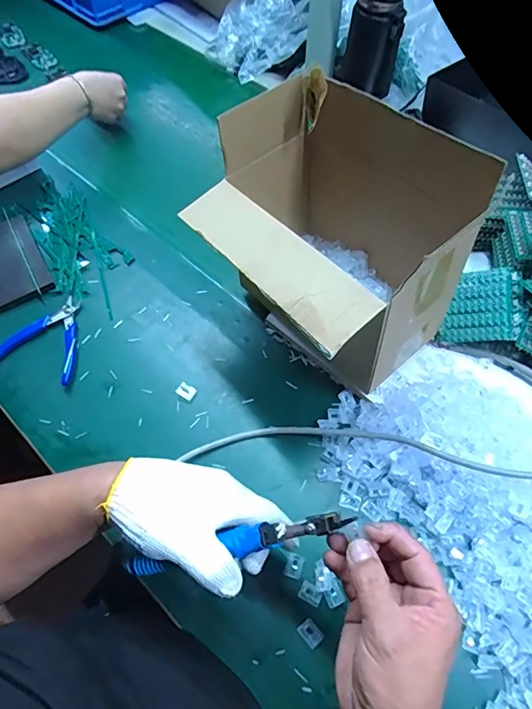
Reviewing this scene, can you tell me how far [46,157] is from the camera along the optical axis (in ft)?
2.342

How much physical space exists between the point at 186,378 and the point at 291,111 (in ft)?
1.033

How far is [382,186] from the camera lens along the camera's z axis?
49.1 centimetres

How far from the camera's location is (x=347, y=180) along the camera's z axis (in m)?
0.516

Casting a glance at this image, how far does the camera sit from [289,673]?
0.405 m

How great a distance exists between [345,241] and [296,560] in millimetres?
380

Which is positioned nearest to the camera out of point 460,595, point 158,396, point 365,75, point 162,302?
point 460,595

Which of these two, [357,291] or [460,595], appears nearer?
[357,291]

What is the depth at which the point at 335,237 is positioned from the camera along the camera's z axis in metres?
0.602

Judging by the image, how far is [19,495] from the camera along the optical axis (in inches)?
14.55

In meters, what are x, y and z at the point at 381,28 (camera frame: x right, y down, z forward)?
(0.178, -0.503, 0.709)

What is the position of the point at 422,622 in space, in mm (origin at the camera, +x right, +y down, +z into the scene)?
(106, 181, 311)

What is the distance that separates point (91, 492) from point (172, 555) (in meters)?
0.082

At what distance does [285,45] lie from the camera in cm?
84.5

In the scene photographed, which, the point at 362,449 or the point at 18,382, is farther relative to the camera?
the point at 18,382

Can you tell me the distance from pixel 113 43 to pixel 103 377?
86.3 cm

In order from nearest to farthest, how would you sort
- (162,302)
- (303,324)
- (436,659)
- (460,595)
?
(436,659), (303,324), (460,595), (162,302)

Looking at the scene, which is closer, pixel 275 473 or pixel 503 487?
pixel 503 487

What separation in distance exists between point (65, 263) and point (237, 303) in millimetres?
245

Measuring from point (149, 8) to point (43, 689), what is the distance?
126.1cm

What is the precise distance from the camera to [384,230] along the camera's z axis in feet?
1.730

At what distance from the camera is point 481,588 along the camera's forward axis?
41.8cm

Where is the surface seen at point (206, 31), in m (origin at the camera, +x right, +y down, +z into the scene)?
(-0.147, -0.796, 1.134)
